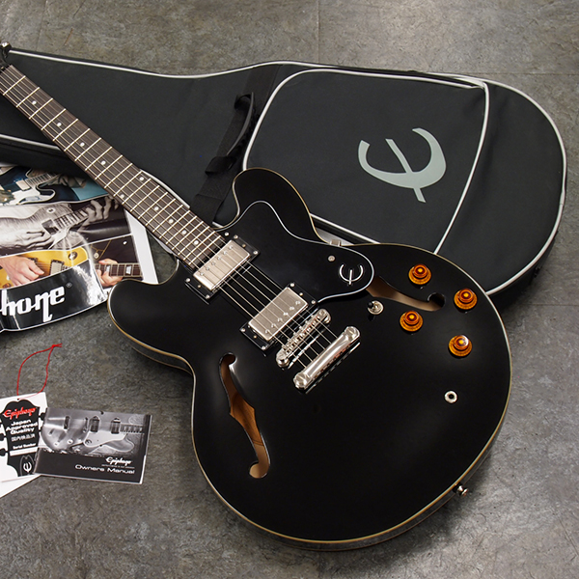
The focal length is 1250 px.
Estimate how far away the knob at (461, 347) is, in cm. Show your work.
Edge pixels: (448, 346), (472, 346)
Actual size ≈ 2.8 cm
Size in pixels = 472 - 448 = 24 px
Distance = focal length * actual size / size in pixels = 1250 * 2.8 / 24 = 145.8 cm
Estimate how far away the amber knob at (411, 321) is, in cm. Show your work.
Edge pixels: (399, 321), (422, 321)
Actual size ≈ 2.8 cm
Size in pixels = 422 - 399 = 23 px
Distance = focal length * actual size / size in pixels = 1250 * 2.8 / 23 = 152.2 cm
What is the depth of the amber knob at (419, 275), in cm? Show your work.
Edge pixels: (408, 274), (431, 274)
Actual size ≈ 2.8 cm
Size in pixels = 431 - 408 = 23 px
Distance = focal length * actual size / size in pixels = 1250 * 2.8 / 23 = 152.2 cm
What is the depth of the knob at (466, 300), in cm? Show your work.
Edge pixels: (454, 299), (477, 299)
Actual size ≈ 2.8 cm
Size in pixels = 477 - 454 = 23 px
Distance = focal length * actual size / size in pixels = 1250 * 2.8 / 23 = 152.2 cm
